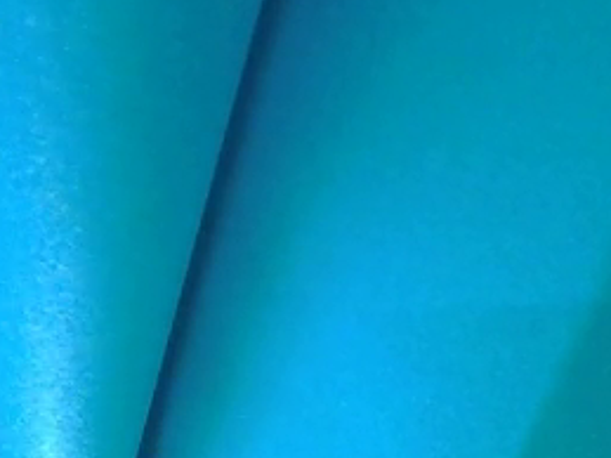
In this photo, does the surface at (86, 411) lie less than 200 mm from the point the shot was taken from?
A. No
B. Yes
B
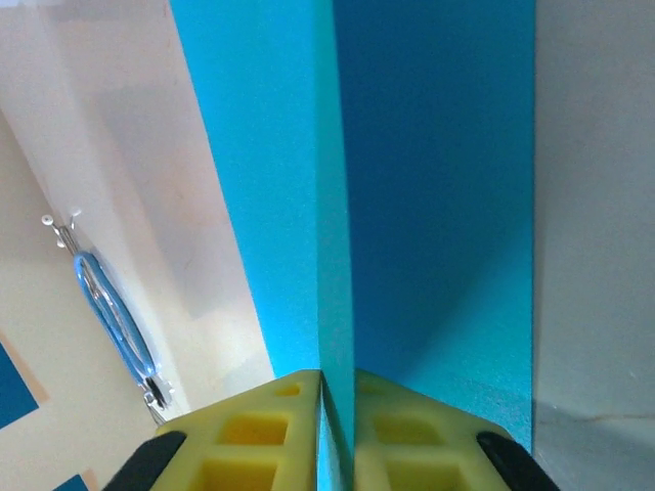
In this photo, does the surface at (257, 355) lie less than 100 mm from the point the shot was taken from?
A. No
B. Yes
A
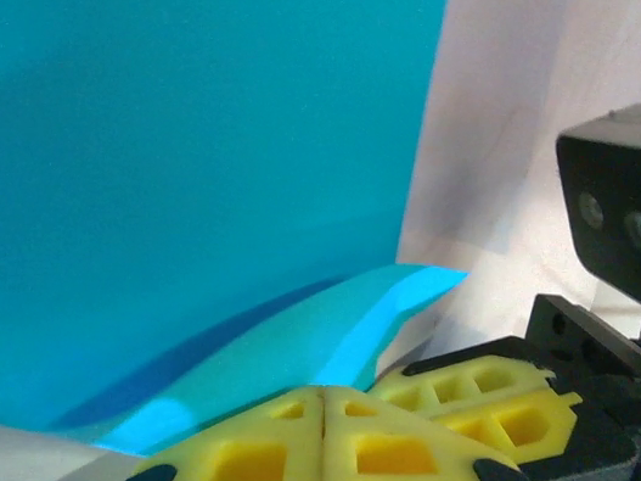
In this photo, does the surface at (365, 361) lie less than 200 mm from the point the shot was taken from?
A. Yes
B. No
A
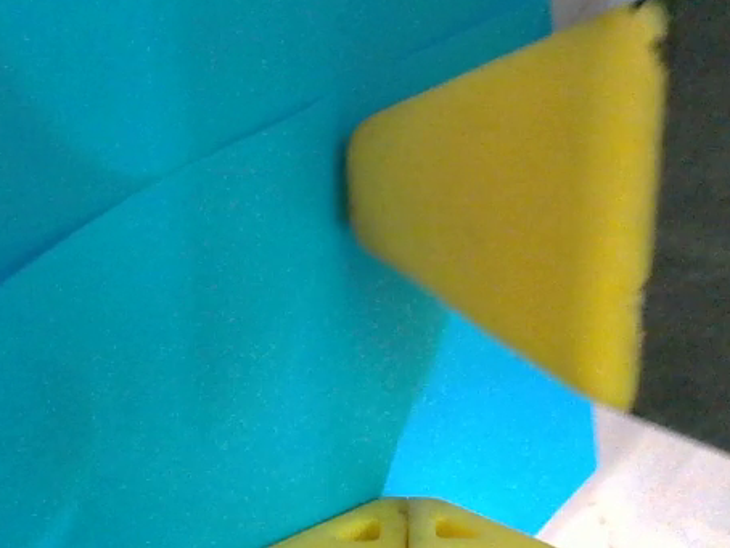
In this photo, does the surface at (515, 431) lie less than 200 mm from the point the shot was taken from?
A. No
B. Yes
B
